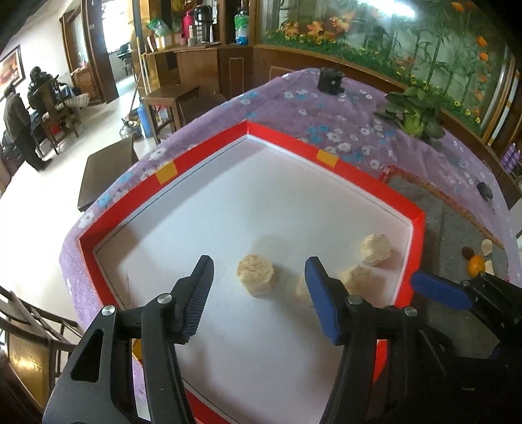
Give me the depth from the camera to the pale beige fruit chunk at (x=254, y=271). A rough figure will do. The camera is 14cm from the pale beige fruit chunk at (x=254, y=271).
